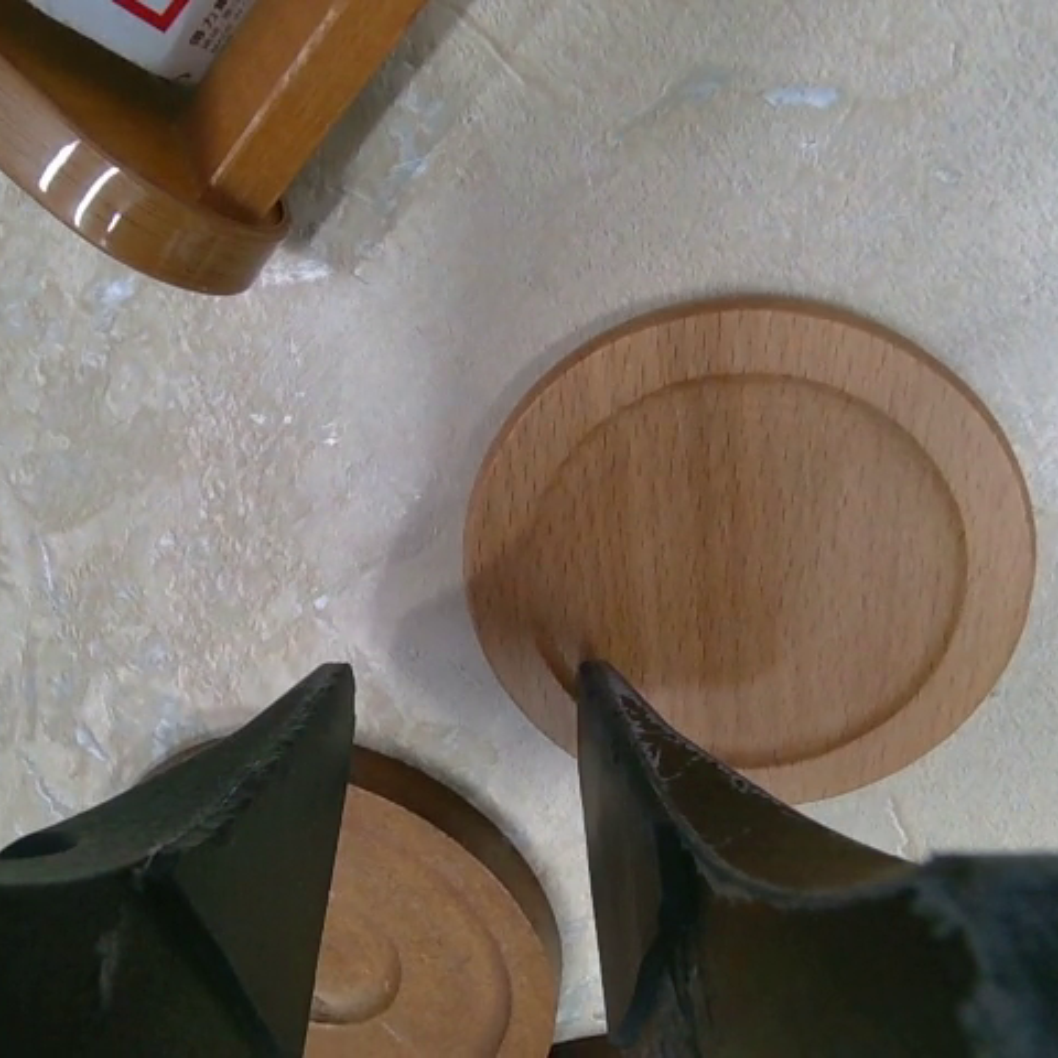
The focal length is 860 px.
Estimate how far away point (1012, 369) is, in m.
0.124
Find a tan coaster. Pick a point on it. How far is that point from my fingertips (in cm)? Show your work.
Where the fingertips would meet: at (463, 681), depth ~ 14.8 cm
Tan coaster: at (752, 505), depth ~ 13.3 cm
Forward = object depth - fingertip depth = 13.3 - 14.8 = -1.5 cm
Right of the fingertips ~ 4.6 cm
Down from the fingertips ~ -3.0 cm
Distance = sqrt(forward**2 + right**2 + down**2) = sqrt((-1.5)**2 + 4.6**2 + (-3.0)**2) = 5.7 cm
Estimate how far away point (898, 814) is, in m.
0.156
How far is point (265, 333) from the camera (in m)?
0.144
